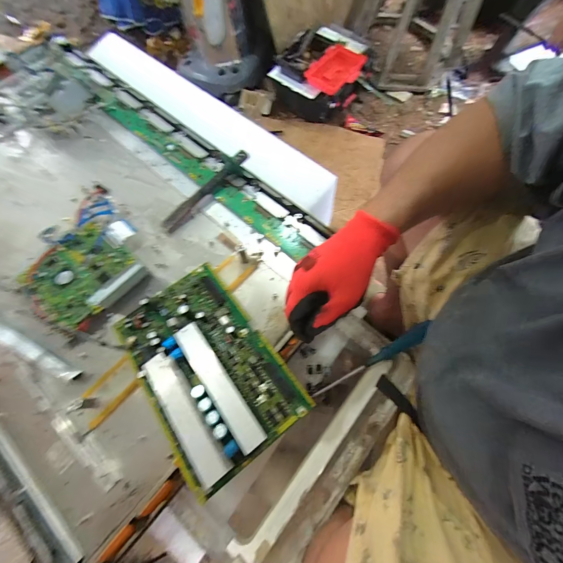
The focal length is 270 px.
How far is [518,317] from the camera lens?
26.3 centimetres

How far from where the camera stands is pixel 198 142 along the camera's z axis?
57.4 cm

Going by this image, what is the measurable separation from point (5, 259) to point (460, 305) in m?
0.766

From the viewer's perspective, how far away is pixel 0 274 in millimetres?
482

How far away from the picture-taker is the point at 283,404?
14.83 inches

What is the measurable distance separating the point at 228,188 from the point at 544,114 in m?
0.458

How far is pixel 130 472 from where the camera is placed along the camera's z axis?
1.236 ft

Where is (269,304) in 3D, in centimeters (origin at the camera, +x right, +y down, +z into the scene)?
(-2.0, 3.9, 46.4)

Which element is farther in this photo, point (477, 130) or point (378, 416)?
point (378, 416)

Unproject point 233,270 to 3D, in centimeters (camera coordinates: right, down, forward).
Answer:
(-8.7, -1.9, 48.3)

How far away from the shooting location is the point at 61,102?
23.39 inches

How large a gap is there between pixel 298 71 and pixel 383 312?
0.878 m

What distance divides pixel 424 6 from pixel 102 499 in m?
2.236

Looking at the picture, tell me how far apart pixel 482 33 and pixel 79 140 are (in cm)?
179.8

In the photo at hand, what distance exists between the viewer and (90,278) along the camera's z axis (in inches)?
17.93

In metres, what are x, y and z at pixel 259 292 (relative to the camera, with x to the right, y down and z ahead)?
(-0.039, 0.019, 0.475)

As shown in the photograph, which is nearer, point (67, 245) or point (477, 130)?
point (477, 130)

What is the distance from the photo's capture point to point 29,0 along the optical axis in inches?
46.54

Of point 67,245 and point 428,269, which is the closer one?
point 428,269

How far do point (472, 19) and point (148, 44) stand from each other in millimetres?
1464

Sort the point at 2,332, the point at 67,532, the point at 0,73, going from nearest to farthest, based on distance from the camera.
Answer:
the point at 67,532
the point at 2,332
the point at 0,73

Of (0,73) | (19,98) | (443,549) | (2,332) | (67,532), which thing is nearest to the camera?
(443,549)

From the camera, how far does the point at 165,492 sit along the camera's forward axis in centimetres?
34.4
